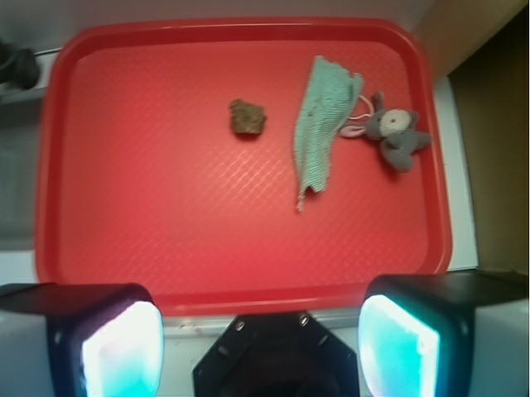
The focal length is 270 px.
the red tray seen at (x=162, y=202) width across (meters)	0.398
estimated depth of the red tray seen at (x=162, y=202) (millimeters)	267
